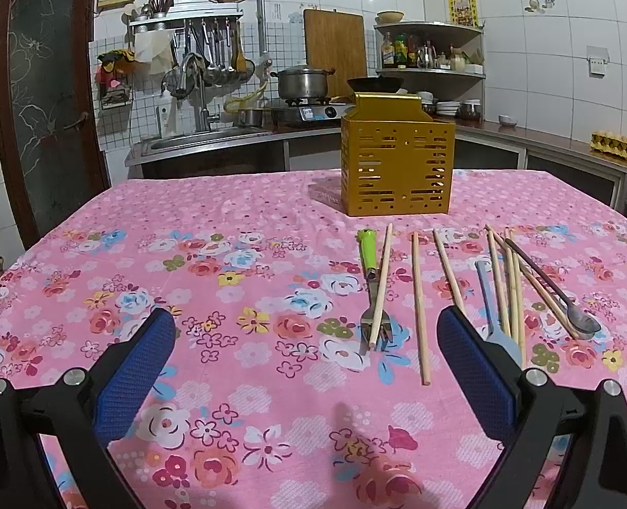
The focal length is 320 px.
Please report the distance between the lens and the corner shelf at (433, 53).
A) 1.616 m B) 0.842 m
A) 1.616 m

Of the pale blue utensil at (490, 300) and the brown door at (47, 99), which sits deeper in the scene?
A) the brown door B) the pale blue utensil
A) the brown door

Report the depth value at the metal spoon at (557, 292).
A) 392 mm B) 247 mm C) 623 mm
B) 247 mm

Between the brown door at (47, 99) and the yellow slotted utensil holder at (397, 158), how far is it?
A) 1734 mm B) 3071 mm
A) 1734 mm

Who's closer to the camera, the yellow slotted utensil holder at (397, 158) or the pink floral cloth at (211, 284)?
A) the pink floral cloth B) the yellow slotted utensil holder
A) the pink floral cloth

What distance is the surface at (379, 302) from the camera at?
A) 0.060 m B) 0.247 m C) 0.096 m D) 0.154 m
B) 0.247 m

